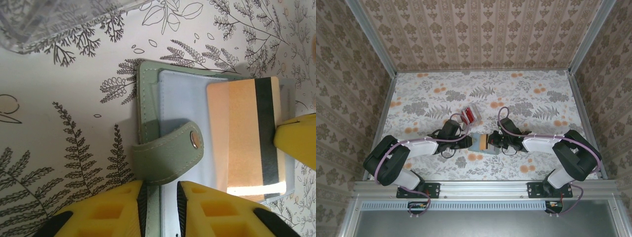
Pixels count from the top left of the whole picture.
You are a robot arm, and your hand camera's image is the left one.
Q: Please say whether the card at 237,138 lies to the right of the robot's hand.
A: Yes.
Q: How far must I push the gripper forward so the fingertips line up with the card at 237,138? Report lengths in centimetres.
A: Approximately 4.1 centimetres.
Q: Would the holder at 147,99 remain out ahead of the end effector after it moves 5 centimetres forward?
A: No.
